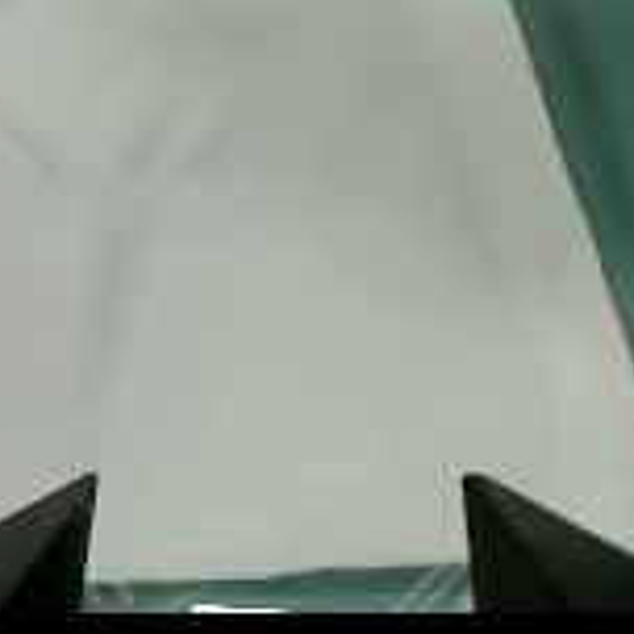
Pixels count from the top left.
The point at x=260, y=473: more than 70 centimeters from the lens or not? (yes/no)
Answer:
No.
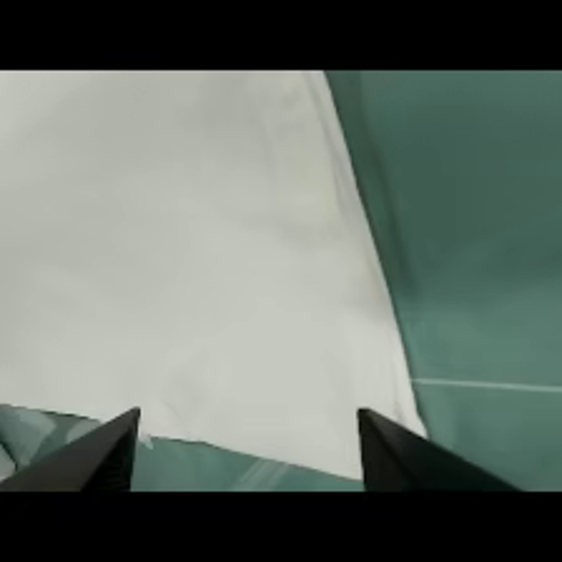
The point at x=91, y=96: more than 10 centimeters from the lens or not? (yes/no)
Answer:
Yes.
